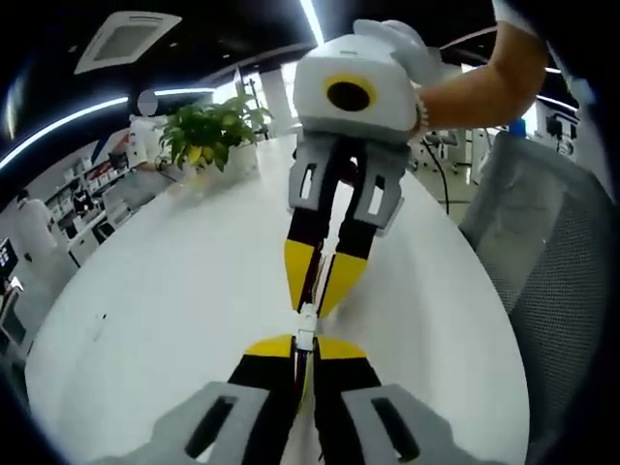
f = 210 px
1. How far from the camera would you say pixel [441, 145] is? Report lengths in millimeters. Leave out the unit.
2349
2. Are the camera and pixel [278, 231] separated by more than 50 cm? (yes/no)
No
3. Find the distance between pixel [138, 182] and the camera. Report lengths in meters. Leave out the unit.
1.834
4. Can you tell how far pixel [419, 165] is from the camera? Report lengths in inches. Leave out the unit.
104.3
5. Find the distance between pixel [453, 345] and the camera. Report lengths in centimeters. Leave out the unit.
12.8
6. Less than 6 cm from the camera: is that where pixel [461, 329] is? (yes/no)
No
